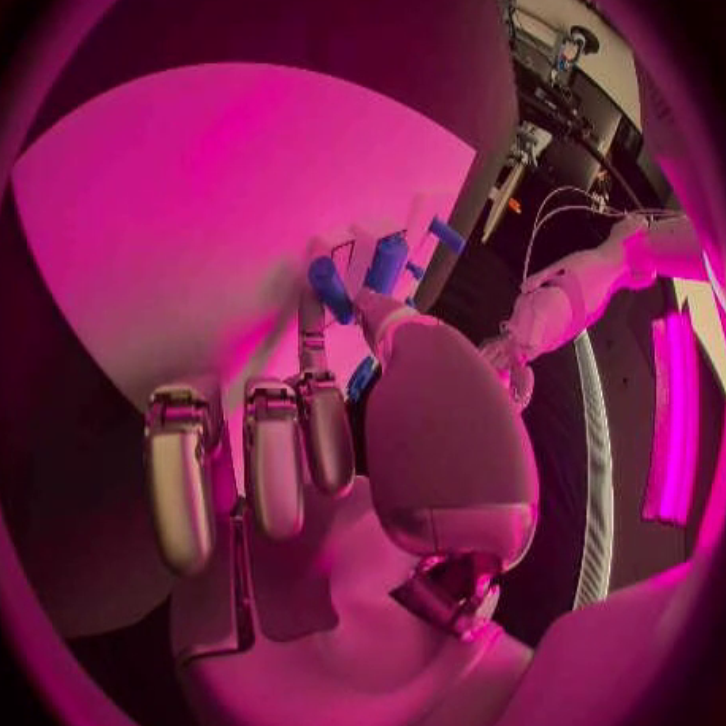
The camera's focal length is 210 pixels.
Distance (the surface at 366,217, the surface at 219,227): 10.1 cm
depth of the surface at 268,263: 9.5 cm
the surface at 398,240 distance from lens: 14.2 cm
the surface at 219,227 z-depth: 6.4 cm
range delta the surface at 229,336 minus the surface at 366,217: -3.8 cm
